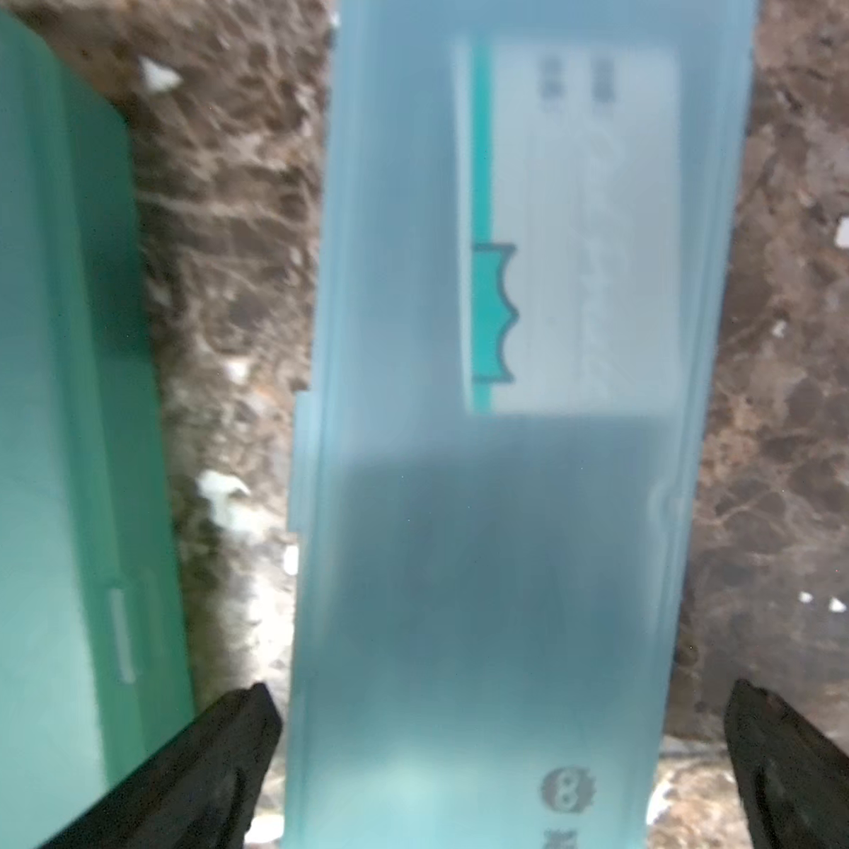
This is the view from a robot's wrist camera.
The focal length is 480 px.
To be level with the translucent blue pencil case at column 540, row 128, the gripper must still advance 3.3 centimeters.
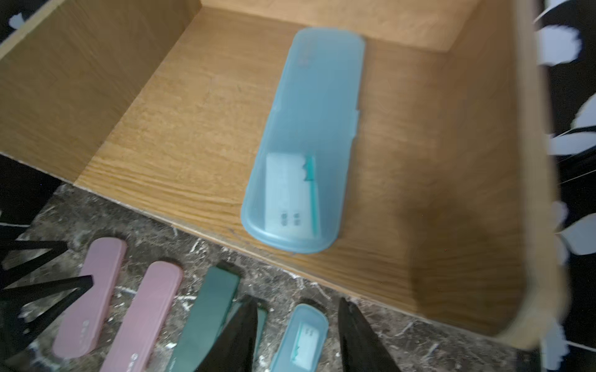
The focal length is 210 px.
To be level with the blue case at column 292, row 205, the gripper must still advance 7.2 centimeters.
